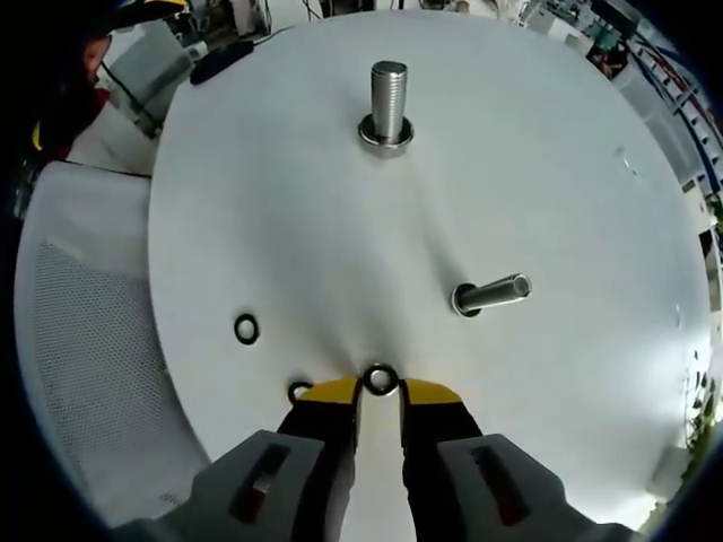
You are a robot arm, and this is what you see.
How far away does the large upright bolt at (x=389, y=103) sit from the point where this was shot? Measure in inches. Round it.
4
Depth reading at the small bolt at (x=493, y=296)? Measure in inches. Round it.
3
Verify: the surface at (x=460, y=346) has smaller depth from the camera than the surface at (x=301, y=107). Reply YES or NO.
YES
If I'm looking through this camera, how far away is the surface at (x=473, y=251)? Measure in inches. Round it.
5
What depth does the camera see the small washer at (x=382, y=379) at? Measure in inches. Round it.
5
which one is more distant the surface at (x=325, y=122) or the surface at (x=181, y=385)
surface at (x=325, y=122)
